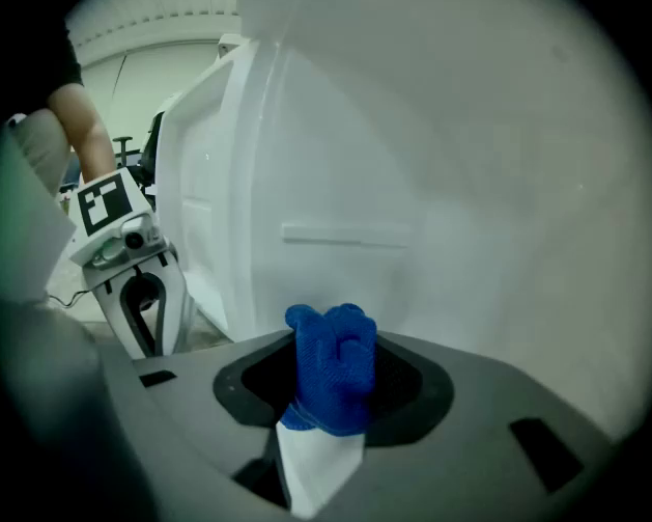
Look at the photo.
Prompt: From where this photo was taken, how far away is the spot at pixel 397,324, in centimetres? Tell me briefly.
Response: Close to 16.2 cm.

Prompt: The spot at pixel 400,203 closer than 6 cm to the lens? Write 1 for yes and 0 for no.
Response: 0

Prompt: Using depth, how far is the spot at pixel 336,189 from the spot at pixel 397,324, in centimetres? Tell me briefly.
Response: Around 15.4 cm, point to point.

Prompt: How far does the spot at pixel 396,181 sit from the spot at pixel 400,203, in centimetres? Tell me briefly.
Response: My estimate is 2.1 cm.

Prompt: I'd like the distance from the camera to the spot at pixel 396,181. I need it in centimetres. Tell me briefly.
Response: Maybe 12.0 cm.

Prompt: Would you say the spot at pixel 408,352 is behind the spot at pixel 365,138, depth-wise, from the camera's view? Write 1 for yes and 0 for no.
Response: 0

